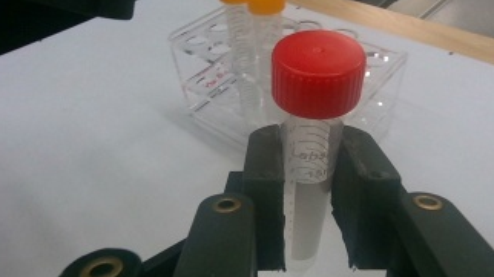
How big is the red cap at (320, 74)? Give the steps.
True size ≈ 2.0 cm
Edges: (272, 74), (362, 74)
Apparent size = 362 - 272 = 90 px
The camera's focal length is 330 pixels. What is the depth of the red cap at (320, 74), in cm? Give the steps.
Depth = focal length × true size / apparent size = 330 × 2.0 / 90 = 7.3 cm
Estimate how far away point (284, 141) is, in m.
0.087
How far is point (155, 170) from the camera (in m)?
0.253
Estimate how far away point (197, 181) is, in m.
0.246
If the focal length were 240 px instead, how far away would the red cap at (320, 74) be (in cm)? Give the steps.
Depth = focal length × true size / apparent size = 240 × 2.0 / 90 = 5.3 cm
